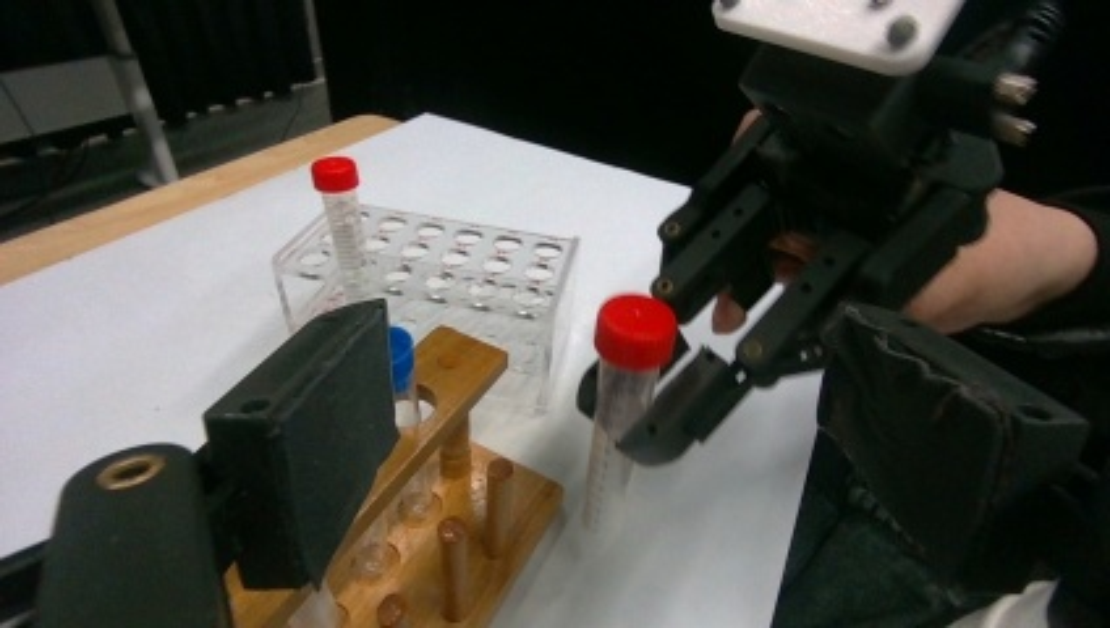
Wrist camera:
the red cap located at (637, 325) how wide Close to 2.1 centimetres.
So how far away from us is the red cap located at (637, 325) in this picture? Its depth is about 14.8 centimetres.
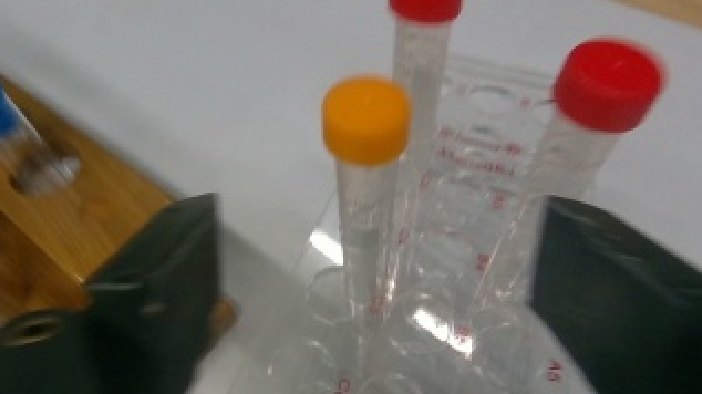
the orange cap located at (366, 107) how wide Close to 1.9 centimetres.
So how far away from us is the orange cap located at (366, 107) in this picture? Its depth is about 10.9 centimetres.
